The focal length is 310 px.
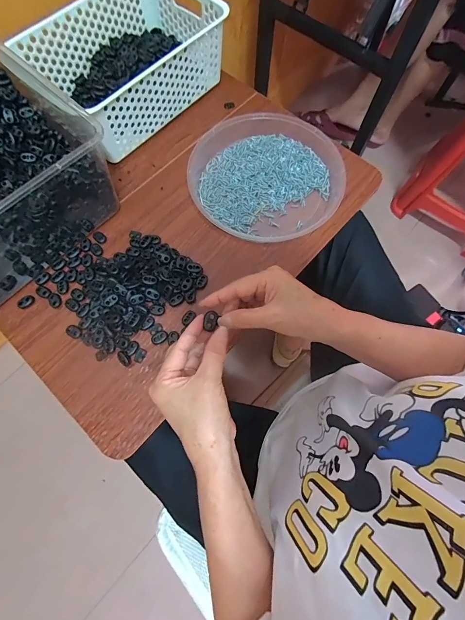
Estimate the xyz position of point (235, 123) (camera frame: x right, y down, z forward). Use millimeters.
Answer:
(5, -312, 507)

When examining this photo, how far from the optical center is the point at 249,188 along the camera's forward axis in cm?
49.0

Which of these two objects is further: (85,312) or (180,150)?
(180,150)

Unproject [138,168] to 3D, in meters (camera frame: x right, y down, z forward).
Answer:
(-0.159, -0.240, 0.515)

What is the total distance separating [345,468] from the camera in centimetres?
26.5

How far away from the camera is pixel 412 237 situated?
1.111m

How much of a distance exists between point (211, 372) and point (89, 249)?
296 millimetres

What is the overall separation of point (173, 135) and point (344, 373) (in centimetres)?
47.9

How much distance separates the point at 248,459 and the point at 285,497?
171 mm

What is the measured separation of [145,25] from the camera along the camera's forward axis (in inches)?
22.28

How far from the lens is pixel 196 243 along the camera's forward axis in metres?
0.475

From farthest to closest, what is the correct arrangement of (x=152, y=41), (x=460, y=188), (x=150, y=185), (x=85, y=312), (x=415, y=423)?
(x=460, y=188) → (x=152, y=41) → (x=150, y=185) → (x=85, y=312) → (x=415, y=423)

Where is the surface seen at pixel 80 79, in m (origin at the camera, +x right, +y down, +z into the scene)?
(-0.272, -0.414, 0.540)

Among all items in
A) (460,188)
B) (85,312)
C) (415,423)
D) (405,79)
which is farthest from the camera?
(460,188)

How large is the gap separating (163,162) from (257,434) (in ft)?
1.557

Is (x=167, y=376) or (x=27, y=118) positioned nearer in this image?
(x=167, y=376)

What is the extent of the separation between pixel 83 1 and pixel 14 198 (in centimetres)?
40.8

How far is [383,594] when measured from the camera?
181 mm

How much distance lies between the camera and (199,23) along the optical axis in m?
0.519

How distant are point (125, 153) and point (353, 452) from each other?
528mm

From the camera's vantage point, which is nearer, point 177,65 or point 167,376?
point 167,376

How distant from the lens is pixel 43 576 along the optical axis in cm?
92.4

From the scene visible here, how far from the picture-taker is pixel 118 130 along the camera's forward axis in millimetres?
468
